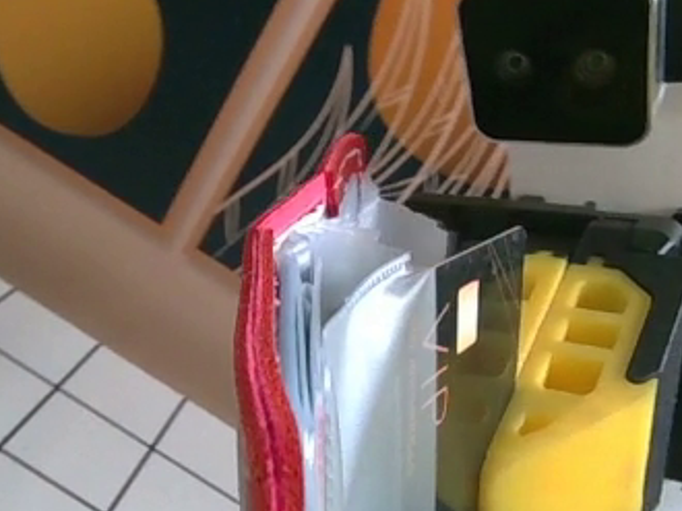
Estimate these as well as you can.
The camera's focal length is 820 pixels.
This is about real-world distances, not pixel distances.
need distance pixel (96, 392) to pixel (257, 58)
0.335 m
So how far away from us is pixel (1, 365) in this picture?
0.684 m
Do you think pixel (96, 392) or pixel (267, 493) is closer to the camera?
Pixel (267, 493)
